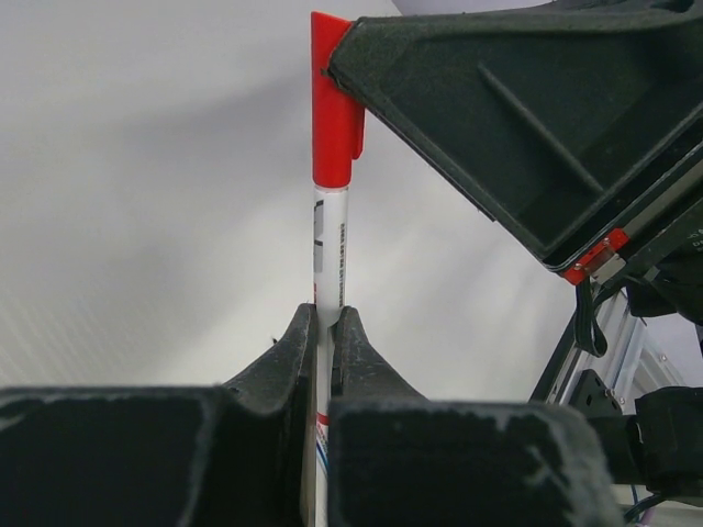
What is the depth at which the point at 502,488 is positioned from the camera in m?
0.030

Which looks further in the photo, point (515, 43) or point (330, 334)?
point (330, 334)

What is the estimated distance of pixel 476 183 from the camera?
11.8 centimetres

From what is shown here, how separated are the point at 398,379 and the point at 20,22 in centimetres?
38.1

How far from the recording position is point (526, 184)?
12.0 centimetres

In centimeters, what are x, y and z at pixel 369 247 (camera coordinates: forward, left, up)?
(40.2, -1.8, 1.8)

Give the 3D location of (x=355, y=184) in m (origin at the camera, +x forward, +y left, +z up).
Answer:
(0.423, -0.005, 0.080)

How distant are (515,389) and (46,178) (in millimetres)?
442

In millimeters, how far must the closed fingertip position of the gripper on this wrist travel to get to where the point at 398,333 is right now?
240

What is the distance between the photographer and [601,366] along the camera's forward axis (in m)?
0.536

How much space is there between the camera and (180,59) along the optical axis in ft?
1.199

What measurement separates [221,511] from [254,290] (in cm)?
28.6

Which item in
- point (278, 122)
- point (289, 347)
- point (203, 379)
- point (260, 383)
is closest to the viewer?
point (260, 383)

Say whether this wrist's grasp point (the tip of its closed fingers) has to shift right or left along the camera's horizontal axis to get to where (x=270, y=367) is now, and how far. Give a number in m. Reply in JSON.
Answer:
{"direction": "left", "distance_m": 0.018}

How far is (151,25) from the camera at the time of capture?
1.189 feet

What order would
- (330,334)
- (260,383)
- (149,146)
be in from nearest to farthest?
(260,383) → (330,334) → (149,146)

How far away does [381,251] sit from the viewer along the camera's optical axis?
408 millimetres

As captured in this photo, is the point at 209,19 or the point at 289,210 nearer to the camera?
the point at 289,210

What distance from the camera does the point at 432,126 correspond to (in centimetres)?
11.1

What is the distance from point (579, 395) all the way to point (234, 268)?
1.322 feet

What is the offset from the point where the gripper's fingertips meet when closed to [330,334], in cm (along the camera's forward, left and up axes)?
(-1.3, 0.8, -0.3)

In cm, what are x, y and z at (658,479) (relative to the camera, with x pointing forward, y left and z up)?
(35.1, -25.5, -17.6)

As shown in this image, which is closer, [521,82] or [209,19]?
[521,82]

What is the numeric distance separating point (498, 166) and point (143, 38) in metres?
0.356

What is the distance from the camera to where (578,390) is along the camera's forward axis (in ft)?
1.589

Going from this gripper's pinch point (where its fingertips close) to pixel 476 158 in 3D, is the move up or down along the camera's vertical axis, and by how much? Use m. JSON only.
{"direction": "up", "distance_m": 0.048}

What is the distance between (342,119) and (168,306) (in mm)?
222
